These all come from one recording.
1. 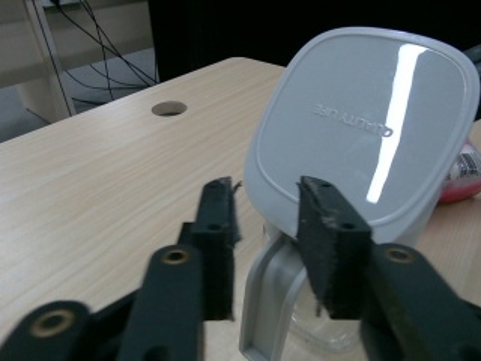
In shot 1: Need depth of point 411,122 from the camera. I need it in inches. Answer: about 5.0 inches
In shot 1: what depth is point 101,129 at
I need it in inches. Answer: about 16.0 inches
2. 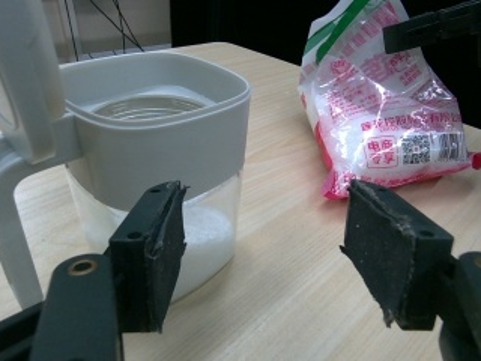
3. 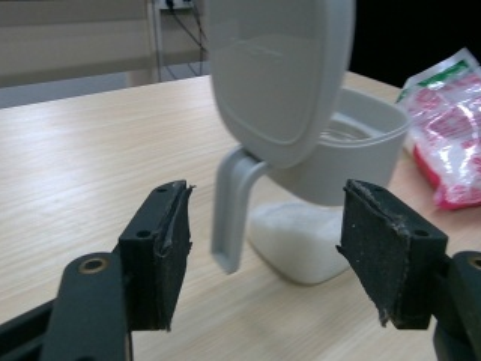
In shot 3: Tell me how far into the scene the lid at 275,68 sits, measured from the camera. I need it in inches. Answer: about 4.9 inches
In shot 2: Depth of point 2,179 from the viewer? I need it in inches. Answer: about 4.2 inches
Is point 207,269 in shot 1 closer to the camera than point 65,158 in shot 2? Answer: yes
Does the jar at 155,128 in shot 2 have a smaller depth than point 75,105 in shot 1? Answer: yes
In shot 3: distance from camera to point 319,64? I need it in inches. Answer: about 4.2 inches
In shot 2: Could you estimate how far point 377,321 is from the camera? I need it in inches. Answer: about 6.7 inches
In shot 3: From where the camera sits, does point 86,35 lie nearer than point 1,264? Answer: no
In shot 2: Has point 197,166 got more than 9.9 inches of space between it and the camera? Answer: no
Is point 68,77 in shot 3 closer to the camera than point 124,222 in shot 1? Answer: no
